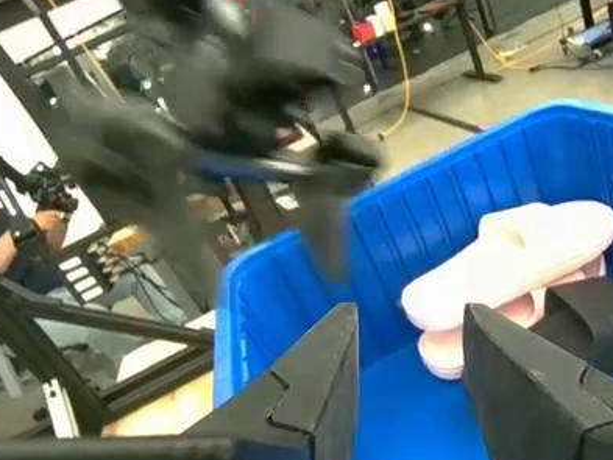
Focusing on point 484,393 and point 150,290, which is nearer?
point 484,393

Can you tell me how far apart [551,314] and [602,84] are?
3612 millimetres

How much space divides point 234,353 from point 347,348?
349 mm

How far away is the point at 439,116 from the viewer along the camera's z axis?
14.421 feet

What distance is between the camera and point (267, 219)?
67.9 centimetres

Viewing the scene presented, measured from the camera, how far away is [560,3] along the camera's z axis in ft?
15.892

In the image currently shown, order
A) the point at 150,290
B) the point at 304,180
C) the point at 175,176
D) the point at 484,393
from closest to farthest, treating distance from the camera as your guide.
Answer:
the point at 484,393, the point at 175,176, the point at 304,180, the point at 150,290

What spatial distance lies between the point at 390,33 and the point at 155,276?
338.6 centimetres

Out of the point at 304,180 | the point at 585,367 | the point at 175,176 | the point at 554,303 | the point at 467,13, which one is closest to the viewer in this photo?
the point at 585,367

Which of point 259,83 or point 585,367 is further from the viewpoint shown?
point 259,83

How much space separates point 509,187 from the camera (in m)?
0.583

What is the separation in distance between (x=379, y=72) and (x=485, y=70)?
1.044 meters

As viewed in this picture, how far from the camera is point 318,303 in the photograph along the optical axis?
0.593 meters

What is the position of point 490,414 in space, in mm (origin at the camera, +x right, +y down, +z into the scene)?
(33, 33, 88)

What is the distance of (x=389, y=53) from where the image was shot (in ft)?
15.640

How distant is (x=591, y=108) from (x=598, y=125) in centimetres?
2.5

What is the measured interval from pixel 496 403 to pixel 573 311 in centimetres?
42.8

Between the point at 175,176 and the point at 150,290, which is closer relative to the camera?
the point at 175,176

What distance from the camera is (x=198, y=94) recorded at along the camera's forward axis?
11.60 inches

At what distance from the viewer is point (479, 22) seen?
15.819 ft

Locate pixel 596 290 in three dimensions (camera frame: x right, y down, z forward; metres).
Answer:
(0.278, 0.058, 0.455)

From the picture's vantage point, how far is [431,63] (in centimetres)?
499.2

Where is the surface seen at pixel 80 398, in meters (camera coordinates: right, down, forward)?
(-0.328, 0.248, 0.787)
